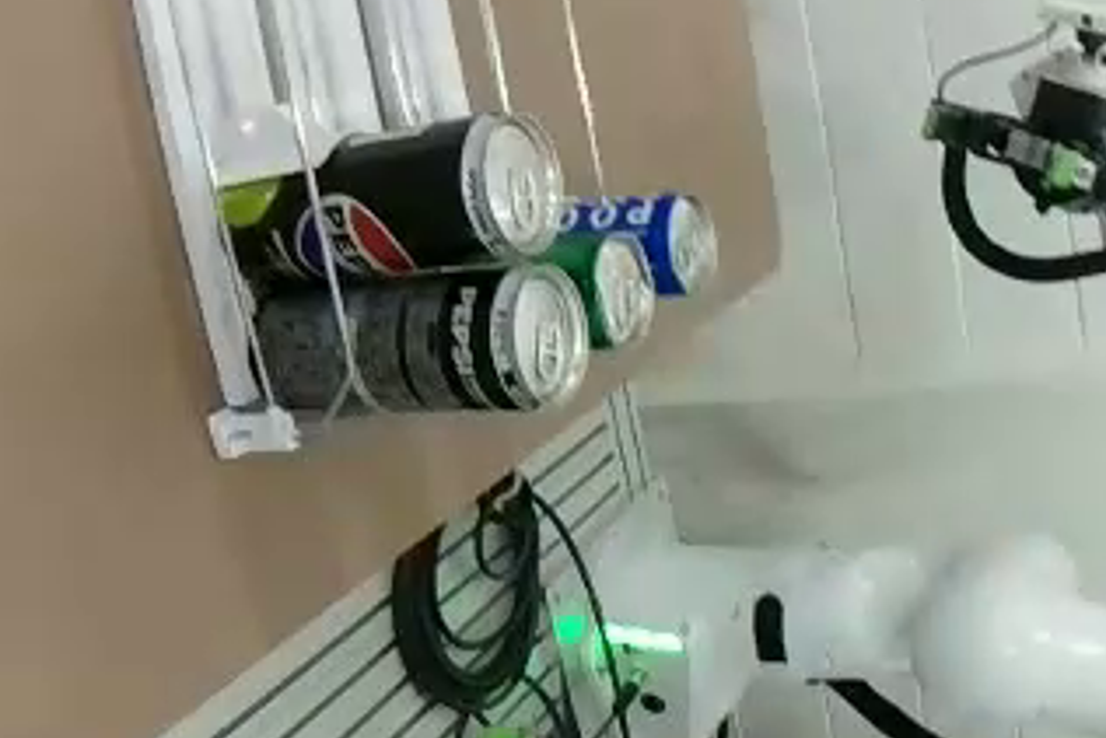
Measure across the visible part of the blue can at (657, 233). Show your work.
Physical size ≈ 6.3 cm
Edges: (604, 199), (713, 269)
Size in pixels = √((713 − 604)² + (269 − 199)²) = 130 px
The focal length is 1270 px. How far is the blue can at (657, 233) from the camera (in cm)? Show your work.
Depth = focal length × physical size ÷ size in pixels = 1270 × 6.3 ÷ 130 = 61.5 cm
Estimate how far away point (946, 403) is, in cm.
204.8
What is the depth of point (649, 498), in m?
1.176
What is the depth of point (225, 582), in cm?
50.1
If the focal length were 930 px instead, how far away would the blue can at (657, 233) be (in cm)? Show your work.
Depth = focal length × physical size ÷ size in pixels = 930 × 6.3 ÷ 130 = 45.1 cm
